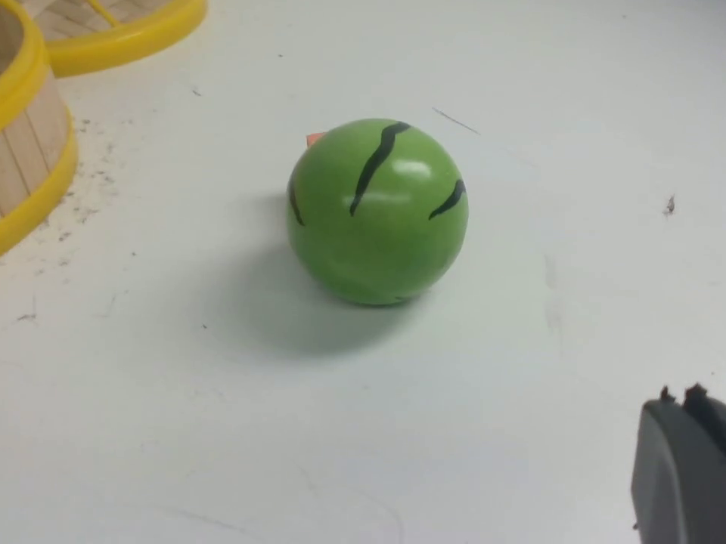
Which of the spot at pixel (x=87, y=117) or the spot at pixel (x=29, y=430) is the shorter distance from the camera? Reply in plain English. The spot at pixel (x=29, y=430) is nearer the lens.
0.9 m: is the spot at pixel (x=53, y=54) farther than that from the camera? No
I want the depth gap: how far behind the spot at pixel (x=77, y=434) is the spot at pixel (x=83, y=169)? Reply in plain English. Just about 0.121 m.
